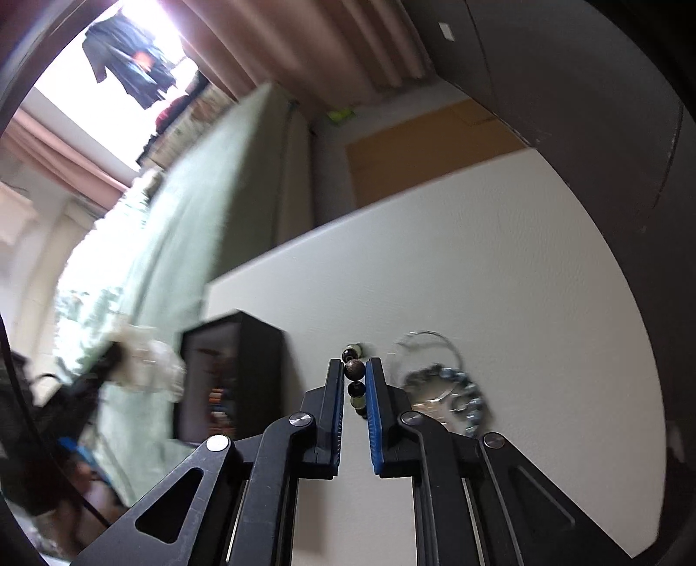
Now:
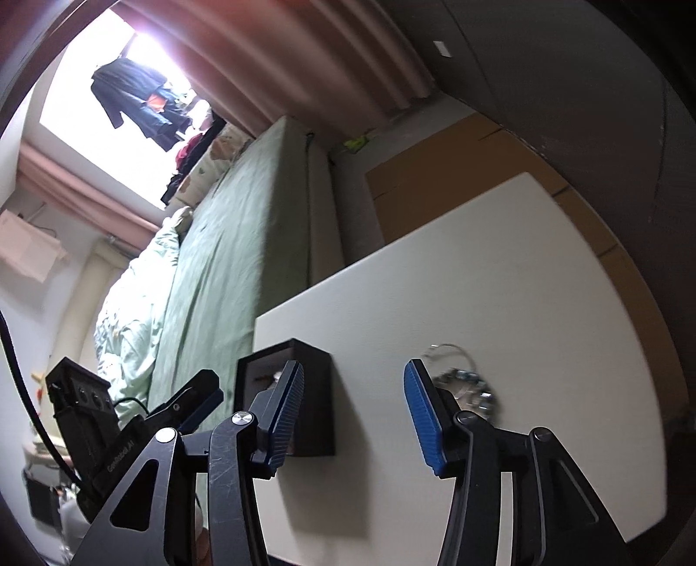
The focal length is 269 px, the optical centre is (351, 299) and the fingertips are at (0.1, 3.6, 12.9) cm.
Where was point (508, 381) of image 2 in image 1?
[501, 381]
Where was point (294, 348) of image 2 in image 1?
[242, 322]
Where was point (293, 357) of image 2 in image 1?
[238, 334]
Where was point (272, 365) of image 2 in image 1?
[216, 341]
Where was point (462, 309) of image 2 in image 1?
[448, 292]
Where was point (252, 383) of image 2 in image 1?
[197, 358]
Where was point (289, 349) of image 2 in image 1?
[237, 324]
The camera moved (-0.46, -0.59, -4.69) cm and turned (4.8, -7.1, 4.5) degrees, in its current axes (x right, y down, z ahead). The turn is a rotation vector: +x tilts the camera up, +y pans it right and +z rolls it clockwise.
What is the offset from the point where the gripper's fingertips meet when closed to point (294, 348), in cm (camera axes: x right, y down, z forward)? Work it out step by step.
Match in image 1: (242, 322)
Lens distortion: too large to triangulate
Depth ≈ 25.1 cm
Right of the camera ≈ -5.5 cm
Down from the camera ≈ 4.7 cm
Offset = (right, down, depth) - fingertips = (-5.5, 4.7, 25.1) - (0.1, 3.6, 12.9) = (-5.6, 1.1, 12.2) cm
Is that point where the fingertips would close? no
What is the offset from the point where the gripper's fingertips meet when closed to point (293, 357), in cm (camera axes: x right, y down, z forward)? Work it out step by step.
Match in image 1: (238, 334)
Lens distortion: too large to triangulate
Depth ≈ 24.6 cm
Right of the camera ≈ -5.5 cm
Down from the camera ≈ 5.5 cm
Offset = (right, down, depth) - fingertips = (-5.5, 5.5, 24.6) - (0.1, 3.6, 12.9) = (-5.6, 1.9, 11.7) cm
Is that point where the fingertips would close? no
